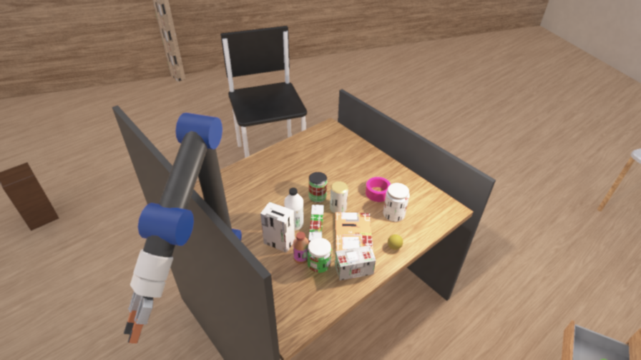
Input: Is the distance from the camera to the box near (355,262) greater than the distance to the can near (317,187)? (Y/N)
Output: N
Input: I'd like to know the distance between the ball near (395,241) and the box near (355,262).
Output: approximately 0.19 m
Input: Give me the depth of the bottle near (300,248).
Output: approximately 1.46 m
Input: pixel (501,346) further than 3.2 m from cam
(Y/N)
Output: N
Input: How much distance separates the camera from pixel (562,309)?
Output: approximately 2.18 m
